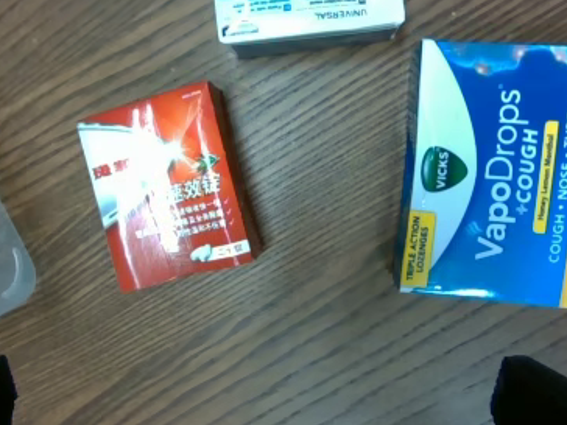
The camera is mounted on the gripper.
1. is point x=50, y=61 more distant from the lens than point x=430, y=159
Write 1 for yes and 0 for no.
1
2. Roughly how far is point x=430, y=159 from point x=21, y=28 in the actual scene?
about 22.6 cm
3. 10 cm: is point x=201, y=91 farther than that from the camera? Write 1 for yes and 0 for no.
1
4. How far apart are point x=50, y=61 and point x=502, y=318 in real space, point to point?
about 27.0 cm
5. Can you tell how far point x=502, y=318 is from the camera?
about 25.8 cm
